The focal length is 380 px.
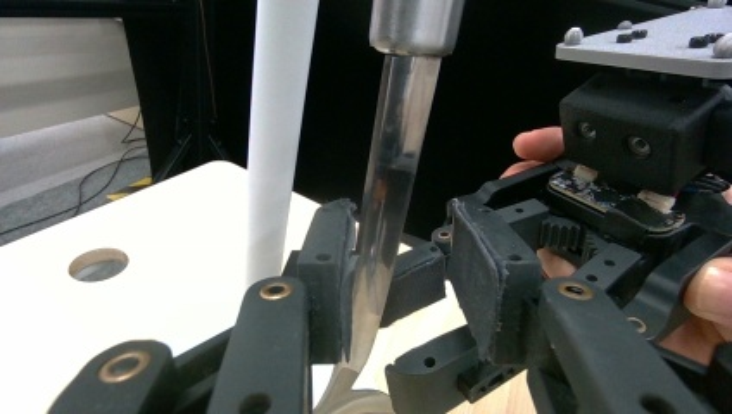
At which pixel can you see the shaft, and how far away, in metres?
(389, 214), 0.092 metres

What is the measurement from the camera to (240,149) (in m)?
1.418

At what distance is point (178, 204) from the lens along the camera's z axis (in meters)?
0.481

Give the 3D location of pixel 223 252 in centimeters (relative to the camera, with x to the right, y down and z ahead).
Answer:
(-16.3, 5.2, 42.7)

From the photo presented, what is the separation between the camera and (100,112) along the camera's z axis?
1488 millimetres

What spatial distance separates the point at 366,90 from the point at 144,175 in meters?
1.196

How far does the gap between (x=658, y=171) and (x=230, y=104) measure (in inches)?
54.69

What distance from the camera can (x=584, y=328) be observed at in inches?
2.42

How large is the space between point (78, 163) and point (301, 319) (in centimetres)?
200.6

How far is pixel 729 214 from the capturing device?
5.24 inches

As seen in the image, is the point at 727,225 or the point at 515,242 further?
the point at 727,225

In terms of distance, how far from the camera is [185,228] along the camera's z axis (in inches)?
17.53

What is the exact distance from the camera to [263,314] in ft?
0.226

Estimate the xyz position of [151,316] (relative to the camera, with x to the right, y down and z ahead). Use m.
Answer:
(-0.197, 0.100, 0.340)

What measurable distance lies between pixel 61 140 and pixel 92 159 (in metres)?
0.209

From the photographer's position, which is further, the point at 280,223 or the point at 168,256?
the point at 168,256

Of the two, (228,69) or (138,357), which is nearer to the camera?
(138,357)

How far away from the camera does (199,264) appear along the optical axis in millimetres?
405
